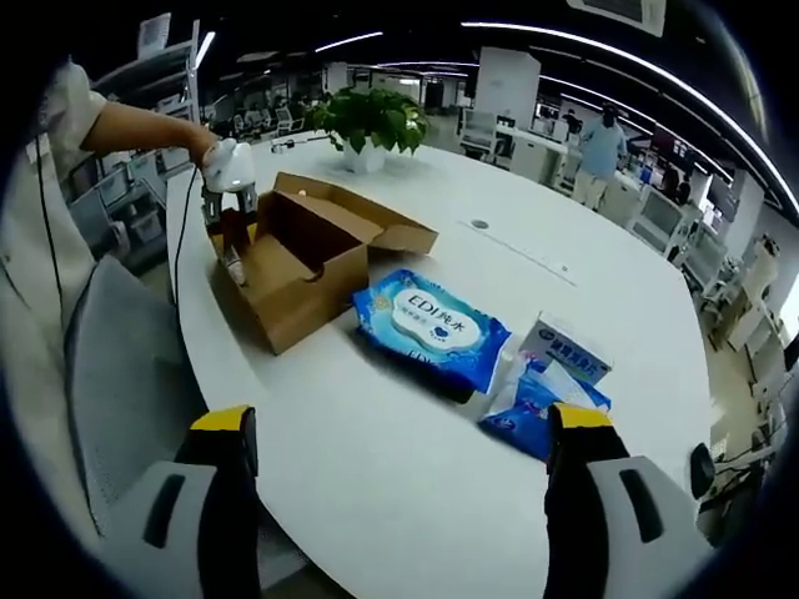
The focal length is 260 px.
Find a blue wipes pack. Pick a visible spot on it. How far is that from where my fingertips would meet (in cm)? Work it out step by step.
Where the fingertips would meet: pixel (422, 402), depth ~ 12.8 cm
Blue wipes pack: pixel (408, 315), depth ~ 30.0 cm
Forward = object depth - fingertip depth = 30.0 - 12.8 = 17.2 cm
Right of the fingertips ~ -0.2 cm
Down from the fingertips ~ -3.3 cm
Distance = sqrt(forward**2 + right**2 + down**2) = sqrt(17.2**2 + (-0.2)**2 + (-3.3)**2) = 17.5 cm
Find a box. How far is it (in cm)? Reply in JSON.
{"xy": [551, 342], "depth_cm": 27.3}
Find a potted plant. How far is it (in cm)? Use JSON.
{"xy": [370, 124], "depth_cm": 63.6}
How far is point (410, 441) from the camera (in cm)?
23.2
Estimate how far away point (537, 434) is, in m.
0.205
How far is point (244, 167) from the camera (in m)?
0.278
